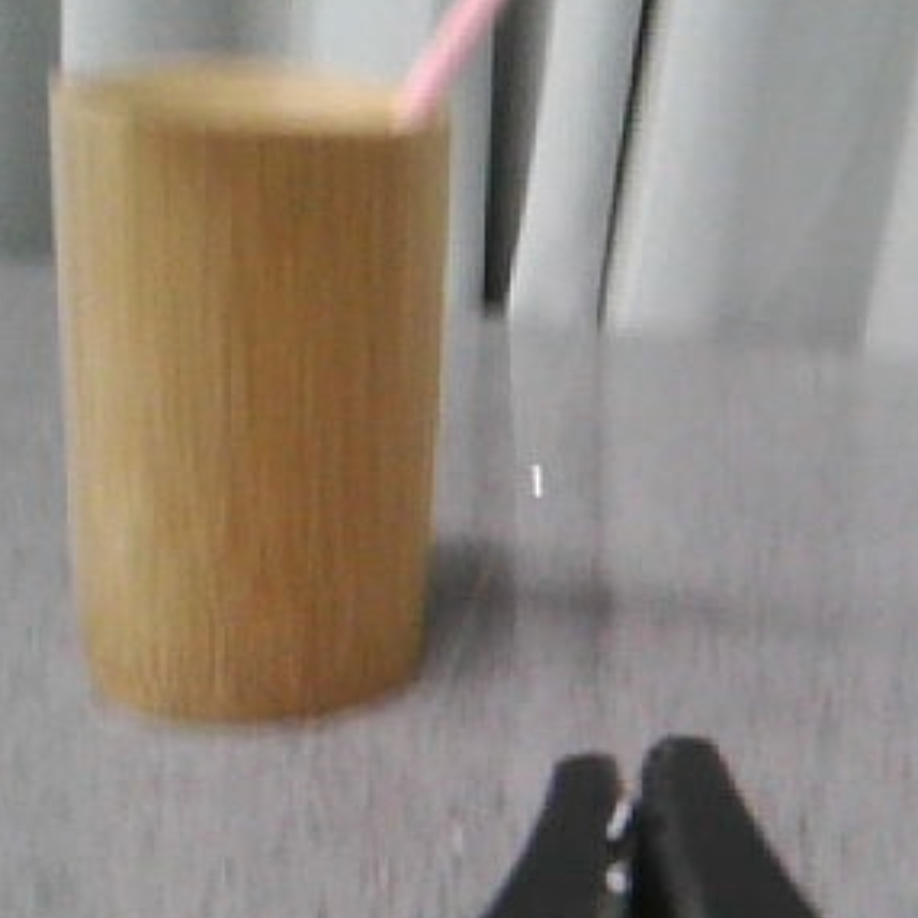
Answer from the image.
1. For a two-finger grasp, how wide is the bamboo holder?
3.0 inches
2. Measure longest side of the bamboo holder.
5.9 inches
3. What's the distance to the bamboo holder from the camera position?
12.0 inches
